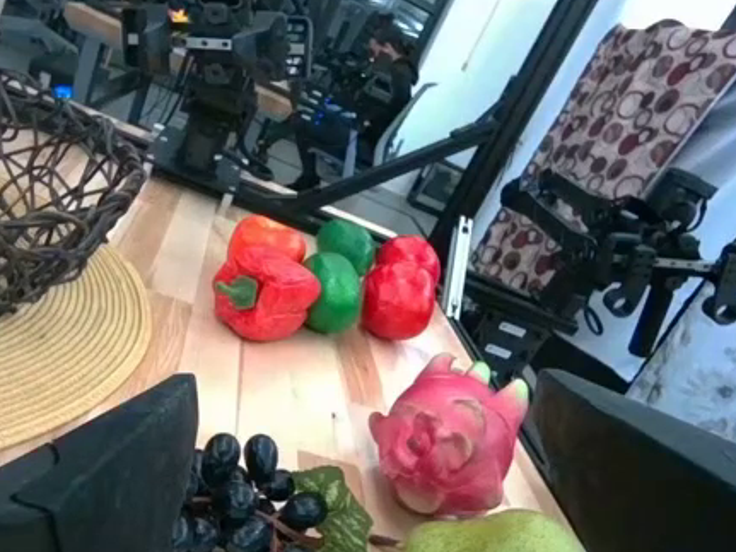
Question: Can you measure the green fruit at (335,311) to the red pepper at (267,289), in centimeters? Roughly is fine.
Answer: 8

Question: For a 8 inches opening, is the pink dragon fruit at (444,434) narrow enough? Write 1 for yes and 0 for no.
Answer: 1

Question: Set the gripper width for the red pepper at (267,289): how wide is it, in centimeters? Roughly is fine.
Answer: 8

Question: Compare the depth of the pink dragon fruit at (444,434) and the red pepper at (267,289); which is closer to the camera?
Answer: pink dragon fruit

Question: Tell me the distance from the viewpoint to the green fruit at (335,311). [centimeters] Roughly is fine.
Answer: 51

